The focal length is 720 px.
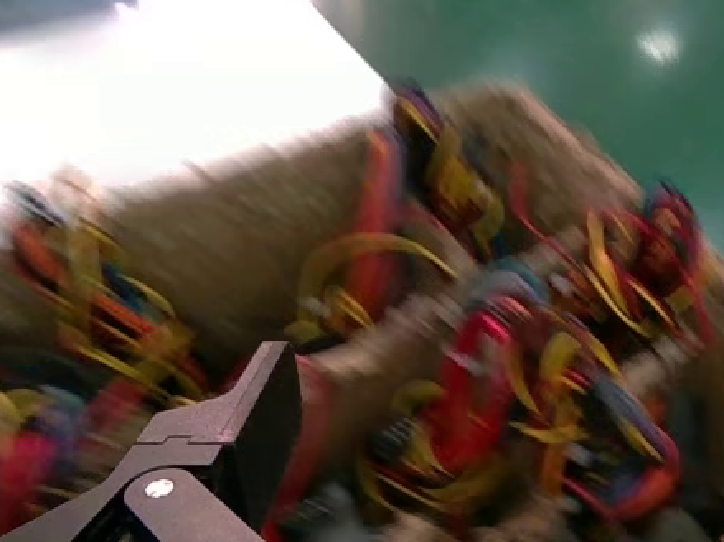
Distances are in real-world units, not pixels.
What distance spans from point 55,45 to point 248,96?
244 millimetres

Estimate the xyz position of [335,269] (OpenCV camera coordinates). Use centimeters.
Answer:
(-1.1, 0.0, 34.5)

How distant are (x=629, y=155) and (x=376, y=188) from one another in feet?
5.02

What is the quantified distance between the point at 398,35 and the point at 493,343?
6.295 feet

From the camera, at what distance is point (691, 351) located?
288mm

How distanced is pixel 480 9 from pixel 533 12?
157 mm

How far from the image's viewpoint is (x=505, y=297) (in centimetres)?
29.0

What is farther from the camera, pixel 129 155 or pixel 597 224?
pixel 129 155

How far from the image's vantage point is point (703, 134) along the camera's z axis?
1.74 m

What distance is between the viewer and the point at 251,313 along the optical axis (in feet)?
1.25

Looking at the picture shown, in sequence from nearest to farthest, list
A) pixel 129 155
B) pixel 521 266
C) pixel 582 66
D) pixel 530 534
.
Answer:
pixel 530 534 < pixel 521 266 < pixel 129 155 < pixel 582 66

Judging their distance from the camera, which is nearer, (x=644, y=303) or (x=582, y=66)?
(x=644, y=303)

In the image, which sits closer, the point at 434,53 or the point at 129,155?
the point at 129,155

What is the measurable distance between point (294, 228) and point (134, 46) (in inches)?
22.78

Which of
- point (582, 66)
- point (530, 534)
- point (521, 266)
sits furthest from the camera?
point (582, 66)

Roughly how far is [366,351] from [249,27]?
0.65 m

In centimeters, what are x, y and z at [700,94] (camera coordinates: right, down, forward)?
(90.9, -48.1, 184.9)

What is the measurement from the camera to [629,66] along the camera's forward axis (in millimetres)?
1941

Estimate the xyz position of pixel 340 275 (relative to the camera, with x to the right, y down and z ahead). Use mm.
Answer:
(-9, 3, 346)

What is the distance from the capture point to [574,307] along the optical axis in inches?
11.79

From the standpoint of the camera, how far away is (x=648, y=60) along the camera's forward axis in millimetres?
1955

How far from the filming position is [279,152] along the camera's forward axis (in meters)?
0.34

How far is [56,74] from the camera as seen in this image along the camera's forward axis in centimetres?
82.8
